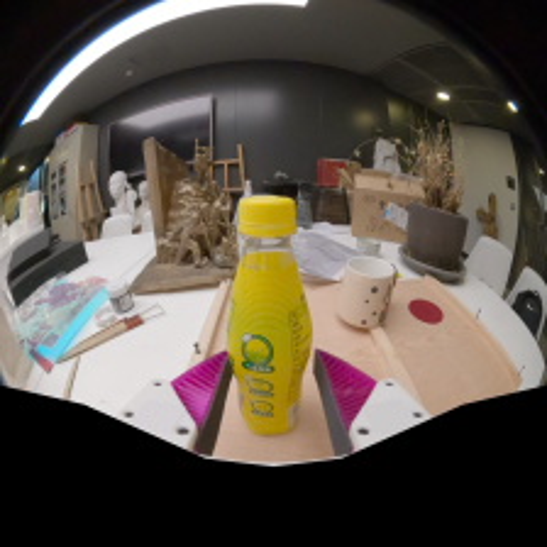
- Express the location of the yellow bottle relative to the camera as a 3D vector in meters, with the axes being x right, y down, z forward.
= (-0.002, 0.029, 0.118)
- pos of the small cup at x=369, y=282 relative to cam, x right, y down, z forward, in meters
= (0.140, 0.013, 0.290)
